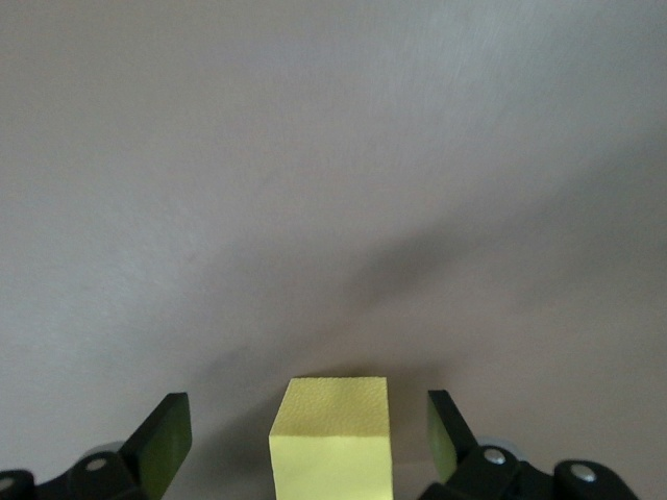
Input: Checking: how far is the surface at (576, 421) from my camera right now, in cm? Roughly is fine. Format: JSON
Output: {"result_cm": 24}
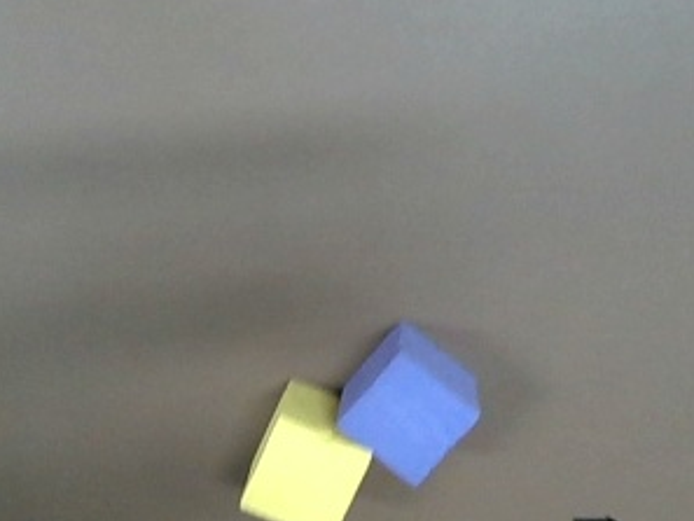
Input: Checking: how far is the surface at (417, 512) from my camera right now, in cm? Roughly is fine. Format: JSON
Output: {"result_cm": 59}
